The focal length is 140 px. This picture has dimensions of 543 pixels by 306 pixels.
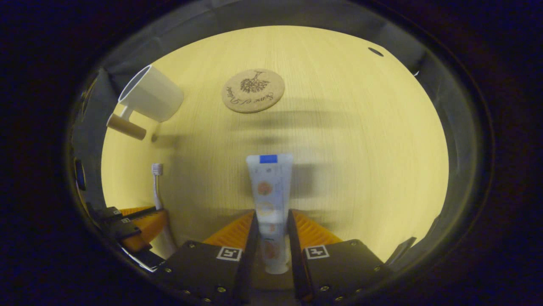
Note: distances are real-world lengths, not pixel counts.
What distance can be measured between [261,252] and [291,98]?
21.6cm

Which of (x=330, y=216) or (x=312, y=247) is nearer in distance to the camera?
(x=312, y=247)

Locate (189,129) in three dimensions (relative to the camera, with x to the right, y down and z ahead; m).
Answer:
(-0.118, -0.044, 0.165)

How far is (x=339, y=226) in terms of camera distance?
13.0 centimetres

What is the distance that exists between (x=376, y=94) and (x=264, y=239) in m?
0.287

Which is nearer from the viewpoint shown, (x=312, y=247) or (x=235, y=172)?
(x=312, y=247)

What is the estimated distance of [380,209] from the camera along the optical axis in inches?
5.01

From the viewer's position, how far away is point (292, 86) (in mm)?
166

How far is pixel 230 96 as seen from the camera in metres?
0.169

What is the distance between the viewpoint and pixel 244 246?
0.252ft

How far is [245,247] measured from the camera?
2.99 inches

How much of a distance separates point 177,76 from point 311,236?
15.14 inches

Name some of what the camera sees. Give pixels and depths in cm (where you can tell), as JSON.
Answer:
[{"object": "coaster", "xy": [253, 90], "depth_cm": 16.7}, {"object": "desktop", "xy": [360, 161], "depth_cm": 14.1}, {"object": "cup", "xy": [150, 98]}, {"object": "white toothpaste tube", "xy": [268, 187]}]

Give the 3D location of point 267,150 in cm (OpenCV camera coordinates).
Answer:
(-0.5, -0.8, 15.2)

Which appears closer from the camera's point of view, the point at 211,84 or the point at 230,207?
the point at 230,207

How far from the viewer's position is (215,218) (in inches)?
5.57

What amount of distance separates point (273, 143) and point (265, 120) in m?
0.034

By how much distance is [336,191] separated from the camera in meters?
0.138
